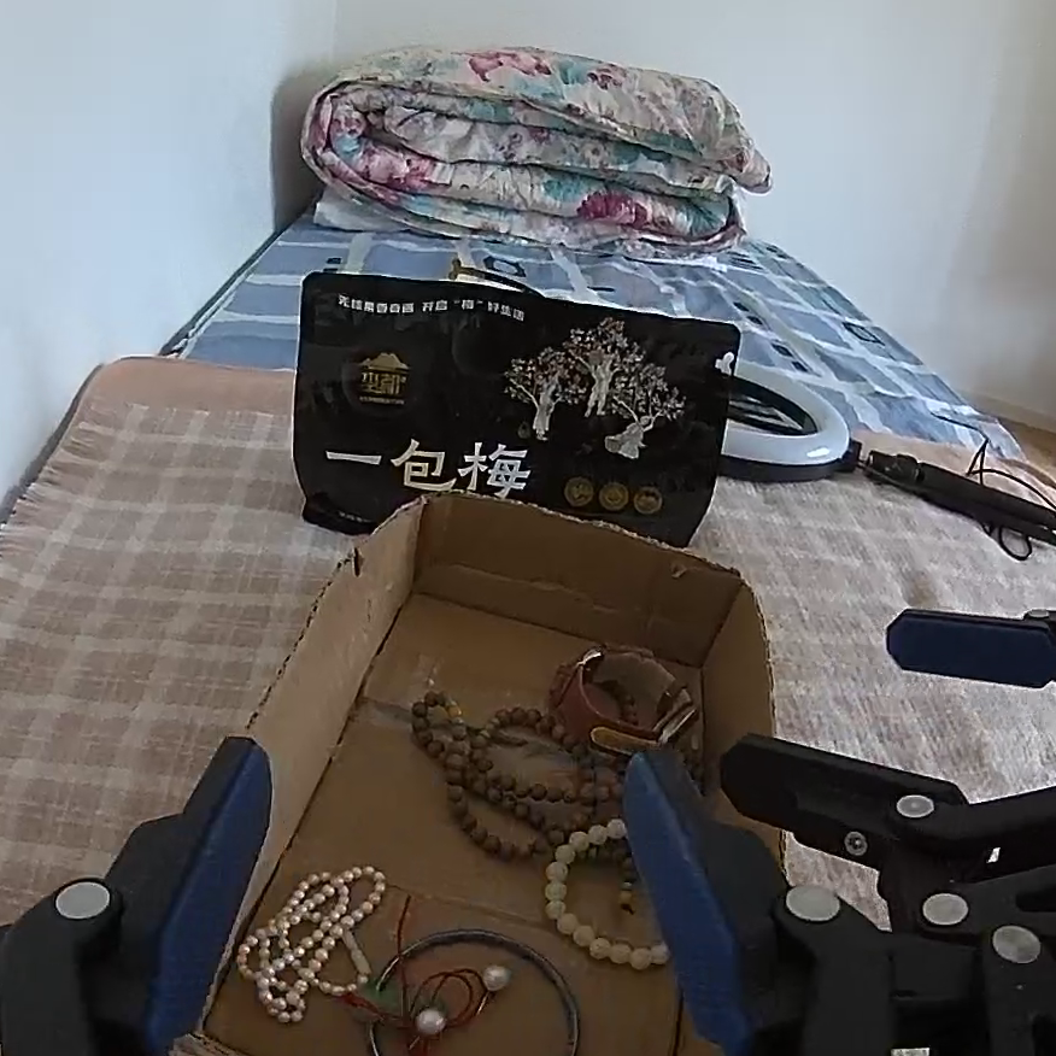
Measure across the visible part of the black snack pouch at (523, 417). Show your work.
Physical span ≈ 23.4 cm
Edges: (294, 397), (723, 435)
Apparent span = sqrt((723 - 294)^2 + (435 - 397)^2) = 431 px
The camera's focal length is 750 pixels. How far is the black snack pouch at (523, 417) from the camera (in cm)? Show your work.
Depth = focal length * physical span / apparent span = 750 * 23.4 / 431 = 40.7 cm
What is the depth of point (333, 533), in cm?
42.3
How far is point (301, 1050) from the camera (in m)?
0.197
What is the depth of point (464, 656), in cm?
34.5
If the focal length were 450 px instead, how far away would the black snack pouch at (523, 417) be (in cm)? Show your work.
Depth = focal length * physical span / apparent span = 450 * 23.4 / 431 = 24.4 cm
